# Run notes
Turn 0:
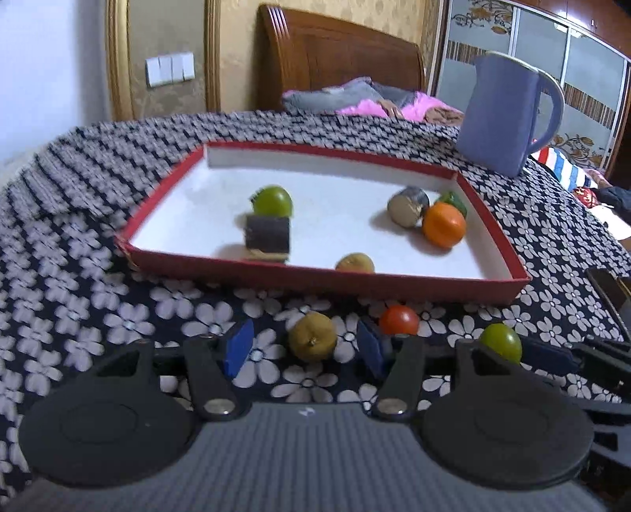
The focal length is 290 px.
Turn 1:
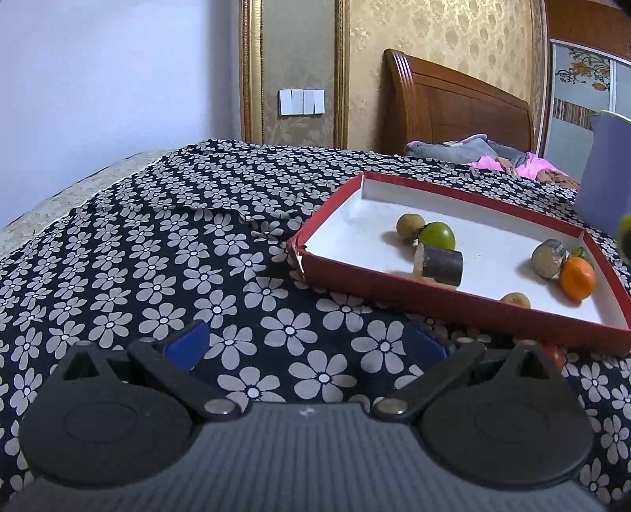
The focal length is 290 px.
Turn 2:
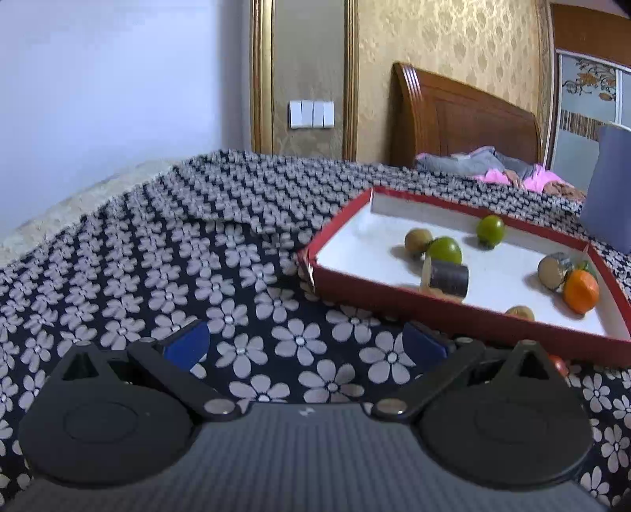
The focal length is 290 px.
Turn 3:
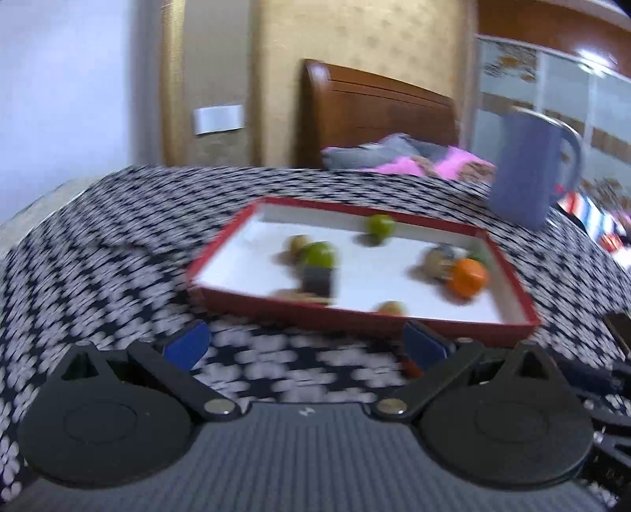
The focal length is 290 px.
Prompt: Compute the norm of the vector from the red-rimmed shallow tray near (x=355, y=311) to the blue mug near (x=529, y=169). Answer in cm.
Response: 49.7cm.

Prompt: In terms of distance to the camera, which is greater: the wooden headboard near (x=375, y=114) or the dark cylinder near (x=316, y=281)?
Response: The wooden headboard.

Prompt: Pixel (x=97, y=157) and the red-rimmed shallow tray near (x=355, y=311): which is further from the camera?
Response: Pixel (x=97, y=157).

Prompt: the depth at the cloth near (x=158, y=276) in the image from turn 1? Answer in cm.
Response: 23.2cm.

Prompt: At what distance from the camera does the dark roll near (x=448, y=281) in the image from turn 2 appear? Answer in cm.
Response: 19.7cm.

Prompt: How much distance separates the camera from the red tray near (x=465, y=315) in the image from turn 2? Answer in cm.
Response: 17.0cm.

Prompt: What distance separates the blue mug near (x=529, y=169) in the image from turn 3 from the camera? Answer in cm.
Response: 43.4cm.

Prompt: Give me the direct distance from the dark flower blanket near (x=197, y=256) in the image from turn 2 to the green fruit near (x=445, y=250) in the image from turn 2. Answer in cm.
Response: 23.6cm.

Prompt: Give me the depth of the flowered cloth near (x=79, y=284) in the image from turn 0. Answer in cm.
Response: 19.0cm.

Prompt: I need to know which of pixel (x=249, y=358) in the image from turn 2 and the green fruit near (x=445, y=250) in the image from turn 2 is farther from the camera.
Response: The green fruit near (x=445, y=250) in the image from turn 2.

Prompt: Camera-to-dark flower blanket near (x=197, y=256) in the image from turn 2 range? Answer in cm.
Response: 28.4cm.

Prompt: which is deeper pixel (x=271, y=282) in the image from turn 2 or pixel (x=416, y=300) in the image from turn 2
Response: Pixel (x=271, y=282) in the image from turn 2.

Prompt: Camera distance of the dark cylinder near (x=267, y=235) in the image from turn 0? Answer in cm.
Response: 20.4cm.

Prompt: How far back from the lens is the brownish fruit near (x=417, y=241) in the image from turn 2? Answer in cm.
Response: 26.5cm.

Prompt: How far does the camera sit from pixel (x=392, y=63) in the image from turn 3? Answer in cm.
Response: 152.7cm.

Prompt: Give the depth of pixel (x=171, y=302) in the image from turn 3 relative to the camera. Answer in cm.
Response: 25.5cm.

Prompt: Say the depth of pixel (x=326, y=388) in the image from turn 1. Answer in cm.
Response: 15.1cm.

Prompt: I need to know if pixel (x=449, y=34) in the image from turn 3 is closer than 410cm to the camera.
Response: Yes.

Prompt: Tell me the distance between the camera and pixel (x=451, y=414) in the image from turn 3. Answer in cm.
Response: 5.3cm.

